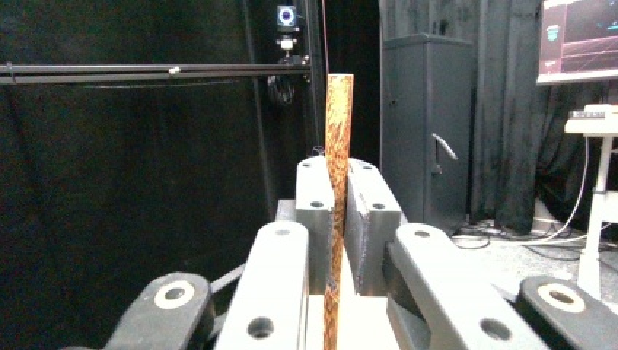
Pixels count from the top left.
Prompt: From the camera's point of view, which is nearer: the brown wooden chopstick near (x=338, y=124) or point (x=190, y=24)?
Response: the brown wooden chopstick near (x=338, y=124)

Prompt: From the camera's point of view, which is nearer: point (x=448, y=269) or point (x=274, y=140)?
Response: point (x=448, y=269)

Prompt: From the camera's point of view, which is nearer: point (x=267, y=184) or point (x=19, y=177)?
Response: point (x=19, y=177)

